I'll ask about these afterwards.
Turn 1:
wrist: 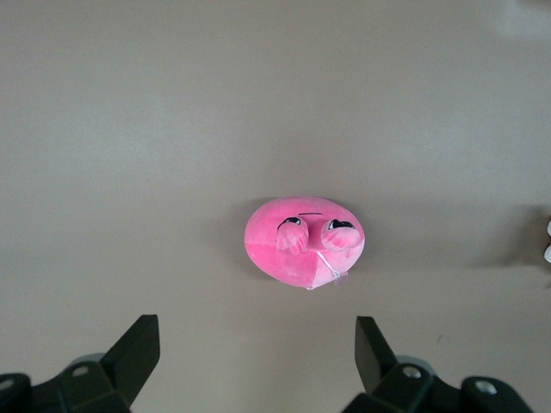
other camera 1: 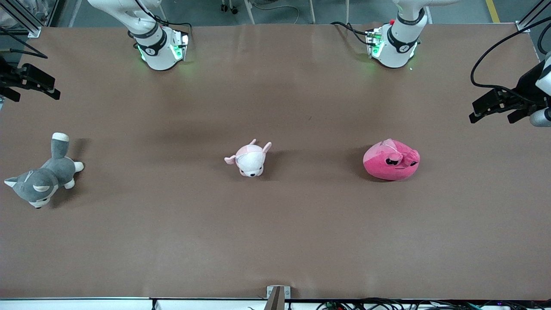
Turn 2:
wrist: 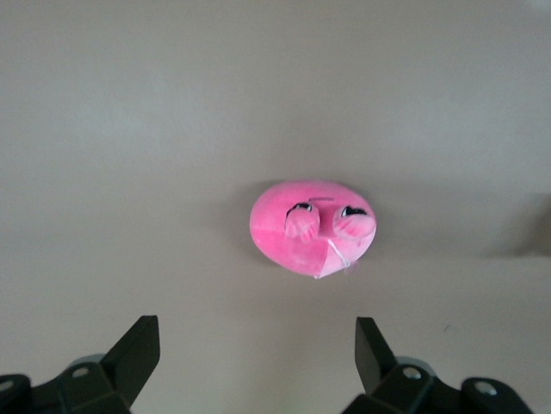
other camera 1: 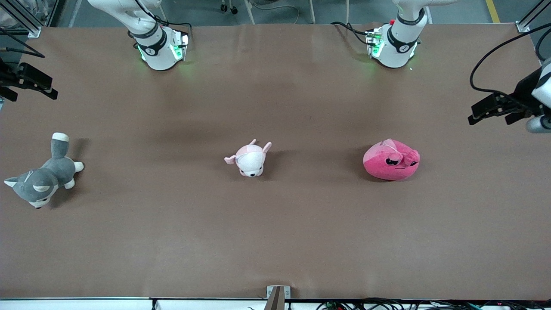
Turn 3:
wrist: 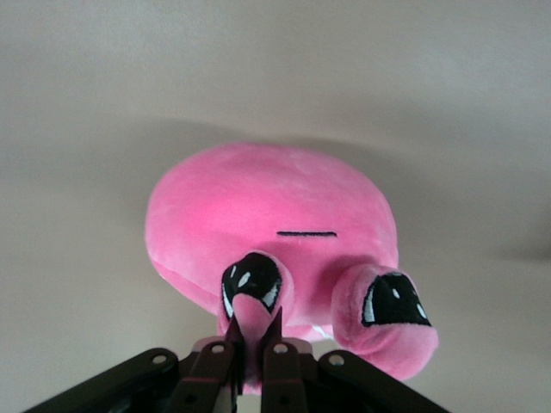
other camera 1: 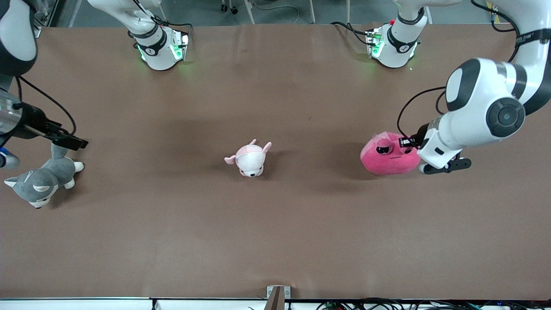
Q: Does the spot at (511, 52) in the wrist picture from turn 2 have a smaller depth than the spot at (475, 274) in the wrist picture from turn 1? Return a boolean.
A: True
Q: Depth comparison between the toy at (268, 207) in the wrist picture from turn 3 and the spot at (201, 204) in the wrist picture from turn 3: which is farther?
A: spot at (201, 204) in the wrist picture from turn 3
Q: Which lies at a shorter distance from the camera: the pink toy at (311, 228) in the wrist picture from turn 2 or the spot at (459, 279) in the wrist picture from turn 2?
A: pink toy at (311, 228) in the wrist picture from turn 2
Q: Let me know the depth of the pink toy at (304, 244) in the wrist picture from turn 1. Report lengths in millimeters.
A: 449
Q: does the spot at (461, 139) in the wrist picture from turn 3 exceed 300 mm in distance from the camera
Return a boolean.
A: True
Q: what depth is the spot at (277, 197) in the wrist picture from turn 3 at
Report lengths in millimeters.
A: 257
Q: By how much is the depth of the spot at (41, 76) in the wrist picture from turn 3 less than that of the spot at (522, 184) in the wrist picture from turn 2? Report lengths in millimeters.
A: 246
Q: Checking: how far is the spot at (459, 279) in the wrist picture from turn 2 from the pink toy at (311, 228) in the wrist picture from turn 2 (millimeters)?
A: 379
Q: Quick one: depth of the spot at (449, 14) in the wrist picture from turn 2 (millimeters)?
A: 539
